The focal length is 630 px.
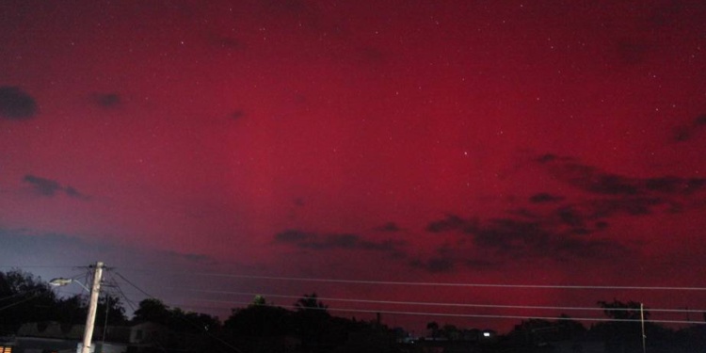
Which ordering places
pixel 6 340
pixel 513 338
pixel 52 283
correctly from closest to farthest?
pixel 52 283
pixel 6 340
pixel 513 338

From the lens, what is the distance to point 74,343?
51844mm

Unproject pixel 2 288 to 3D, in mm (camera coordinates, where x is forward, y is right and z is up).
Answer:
(73062, -40476, -12931)

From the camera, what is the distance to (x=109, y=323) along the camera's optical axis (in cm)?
6806

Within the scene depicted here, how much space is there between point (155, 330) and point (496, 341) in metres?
34.7

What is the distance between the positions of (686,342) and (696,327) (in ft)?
16.7

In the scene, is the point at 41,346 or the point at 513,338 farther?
the point at 513,338

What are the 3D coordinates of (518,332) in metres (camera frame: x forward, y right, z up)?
(74.62, 19.48, -18.42)

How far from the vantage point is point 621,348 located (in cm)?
6425

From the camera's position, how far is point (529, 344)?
210 feet

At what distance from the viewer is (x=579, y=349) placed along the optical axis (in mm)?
59969

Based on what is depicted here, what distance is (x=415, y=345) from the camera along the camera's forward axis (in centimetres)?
6166

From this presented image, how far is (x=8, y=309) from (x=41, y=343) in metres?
20.2

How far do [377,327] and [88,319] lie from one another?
145 ft

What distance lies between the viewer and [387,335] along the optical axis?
63.3 m

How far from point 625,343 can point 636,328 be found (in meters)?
7.15

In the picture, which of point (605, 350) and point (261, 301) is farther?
point (261, 301)

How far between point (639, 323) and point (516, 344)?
20022mm

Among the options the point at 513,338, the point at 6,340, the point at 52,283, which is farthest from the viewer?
the point at 513,338

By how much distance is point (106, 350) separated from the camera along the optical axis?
5281 centimetres

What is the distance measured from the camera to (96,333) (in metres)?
59.1

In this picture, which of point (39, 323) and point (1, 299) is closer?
point (39, 323)

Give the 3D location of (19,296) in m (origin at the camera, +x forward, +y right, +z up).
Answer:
(72.31, -38.12, -13.66)
